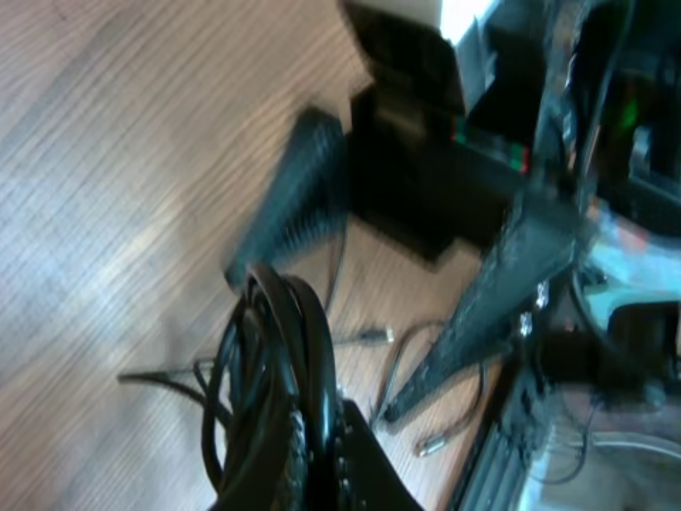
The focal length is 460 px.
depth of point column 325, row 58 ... 441 millimetres
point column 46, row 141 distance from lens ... 304 millimetres
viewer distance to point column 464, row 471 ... 448 millimetres
